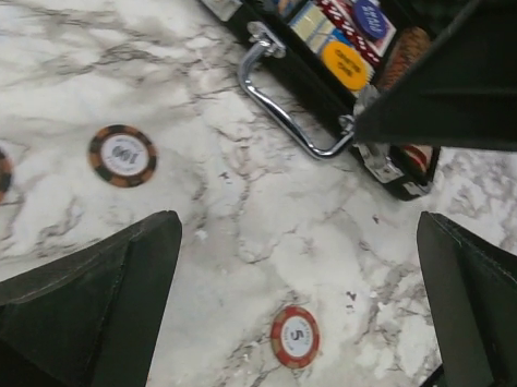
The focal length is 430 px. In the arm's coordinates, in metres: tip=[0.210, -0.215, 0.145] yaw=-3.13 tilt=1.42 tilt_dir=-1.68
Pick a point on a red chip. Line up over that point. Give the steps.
Red chip: pixel (295, 335)
Going straight down, the gripper lands at: (153, 292)
Error right in the image ≈ 0.100 m
Error up in the image ≈ -0.014 m
Image right, in the arm's axes = (cos(yaw), sin(yaw)) = (cos(-3.13), sin(-3.13)) = (-1.000, -0.012)
Image up, in the arm's axes = (-sin(yaw), cos(yaw)) = (0.012, -1.000)
Move = error right * image right + error up * image up = 0.100 * (-1.000, -0.012) + (-0.014) * (0.012, -1.000) = (-0.100, 0.013) m
Goal = tip + move = (0.210, -0.215) + (-0.100, 0.013) = (0.110, -0.202) m
Length of the move = sqrt((-0.100)^2 + 0.013^2) = 0.101 m
Lined up to begin with (within 0.02 m)? 0.101 >= 0.02, so no
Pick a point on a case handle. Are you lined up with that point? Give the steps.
Case handle: pixel (267, 46)
Going straight down, the gripper lands at: (153, 292)
Error right in the image ≈ 0.042 m
Error up in the image ≈ 0.188 m
Image right, in the arm's axes = (cos(yaw), sin(yaw)) = (cos(-3.13), sin(-3.13)) = (-1.000, -0.012)
Image up, in the arm's axes = (-sin(yaw), cos(yaw)) = (0.012, -1.000)
Move = error right * image right + error up * image up = 0.042 * (-1.000, -0.012) + 0.188 * (0.012, -1.000) = (-0.040, -0.189) m
Goal = tip + move = (0.210, -0.215) + (-0.040, -0.189) = (0.170, -0.404) m
Length of the move = sqrt((-0.040)^2 + (-0.189)^2) = 0.193 m
Lined up (within 0.02 m)? 0.193 >= 0.02, so no
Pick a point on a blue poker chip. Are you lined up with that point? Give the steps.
Blue poker chip: pixel (370, 19)
Going straight down, the gripper lands at: (153, 292)
Error right in the image ≈ 0.155 m
Error up in the image ≈ 0.291 m
Image right, in the arm's axes = (cos(yaw), sin(yaw)) = (cos(-3.13), sin(-3.13)) = (-1.000, -0.012)
Image up, in the arm's axes = (-sin(yaw), cos(yaw)) = (0.012, -1.000)
Move = error right * image right + error up * image up = 0.155 * (-1.000, -0.012) + 0.291 * (0.012, -1.000) = (-0.152, -0.293) m
Goal = tip + move = (0.210, -0.215) + (-0.152, -0.293) = (0.058, -0.508) m
Length of the move = sqrt((-0.152)^2 + (-0.293)^2) = 0.330 m
Lined up (within 0.02 m)? 0.330 >= 0.02, so no
